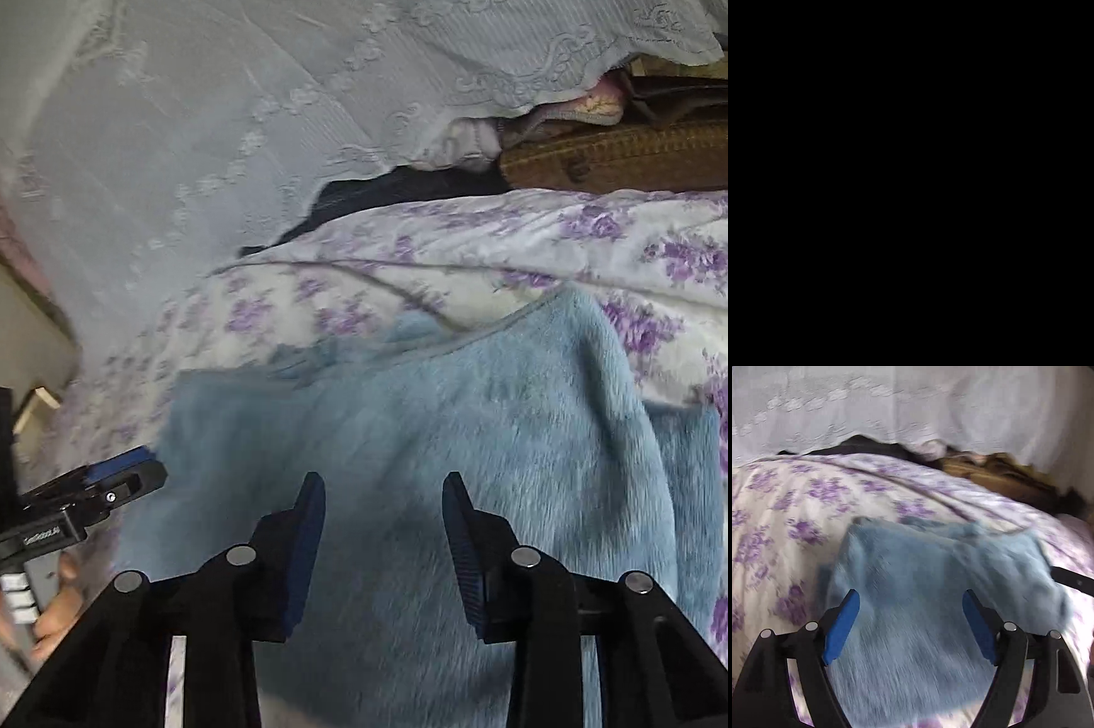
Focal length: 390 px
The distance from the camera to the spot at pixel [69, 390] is 95.9cm.
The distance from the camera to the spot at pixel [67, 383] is 141.4cm.
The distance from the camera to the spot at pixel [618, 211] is 20.9cm.
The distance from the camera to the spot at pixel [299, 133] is 48.3cm.
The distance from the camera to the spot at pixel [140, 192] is 61.4cm.
